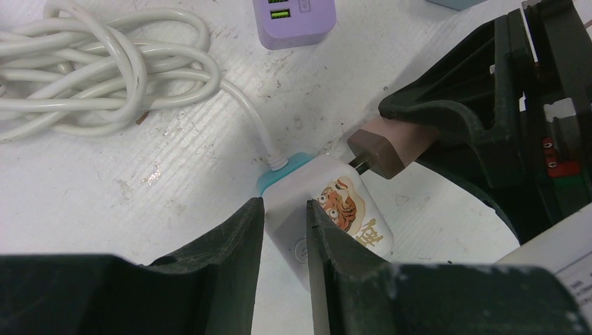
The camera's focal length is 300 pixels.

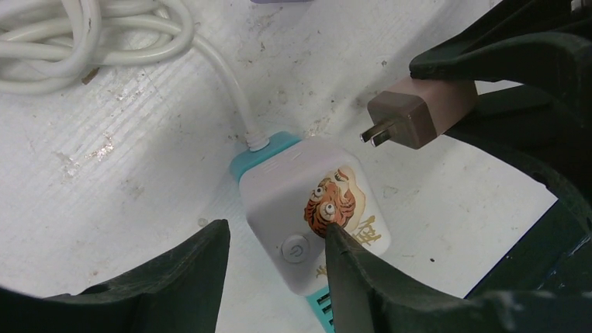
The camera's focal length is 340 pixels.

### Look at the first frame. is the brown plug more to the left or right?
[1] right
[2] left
[1] right

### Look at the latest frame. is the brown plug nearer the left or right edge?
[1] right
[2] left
[1] right

